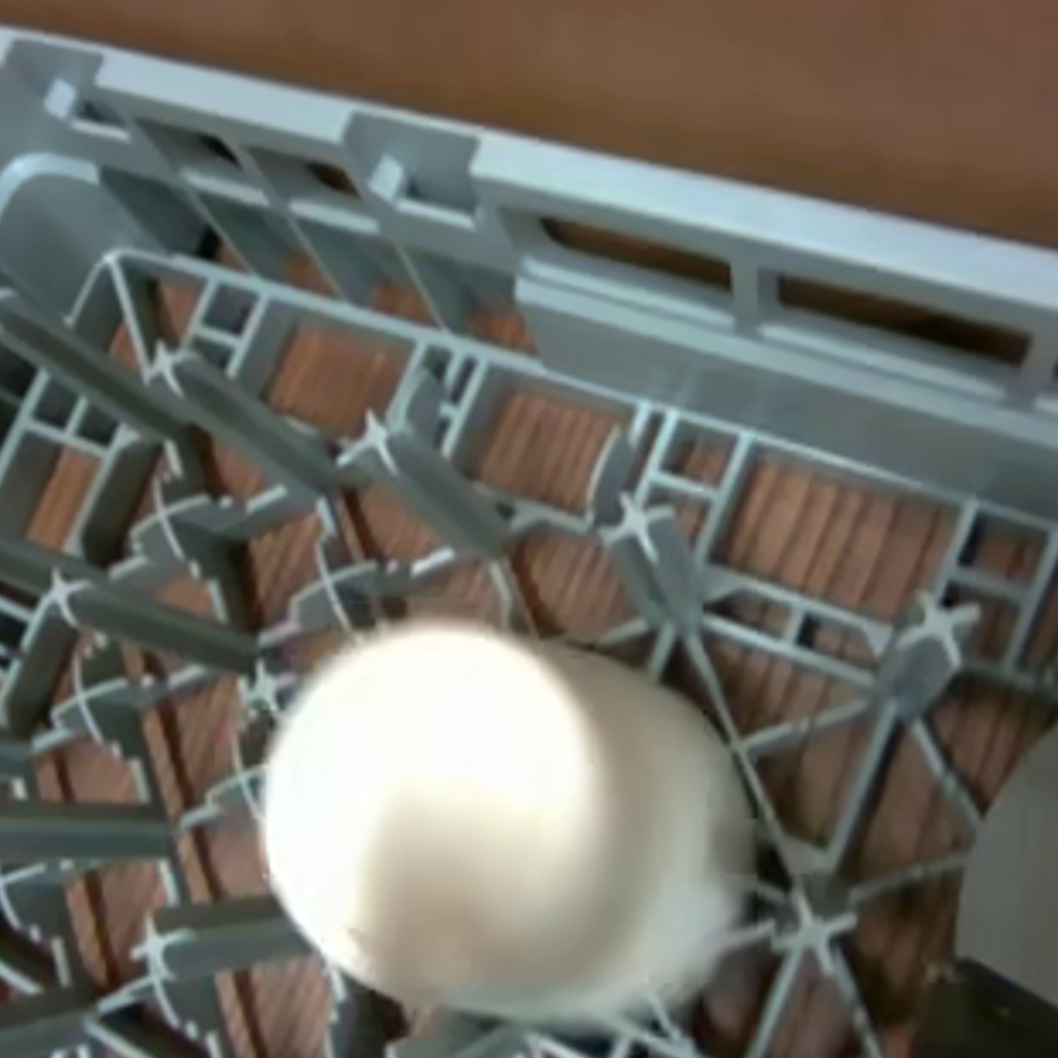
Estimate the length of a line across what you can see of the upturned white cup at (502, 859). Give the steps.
Physical size ≈ 5.9 cm
Opposite edges: (478, 1016), (537, 638)
Apparent size = √((537 − 478)² + (1016 − 638)²) = 383 px
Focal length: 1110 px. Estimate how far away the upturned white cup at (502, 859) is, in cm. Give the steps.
Distance from the camera = focal length × physical size ÷ apparent size = 1110 × 5.9 ÷ 383 = 17.1 cm
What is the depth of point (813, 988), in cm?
24.0
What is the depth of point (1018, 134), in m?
0.162
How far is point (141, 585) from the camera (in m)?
0.309
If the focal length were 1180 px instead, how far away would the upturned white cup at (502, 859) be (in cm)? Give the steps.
Distance from the camera = focal length × physical size ÷ apparent size = 1180 × 5.9 ÷ 383 = 18.2 cm
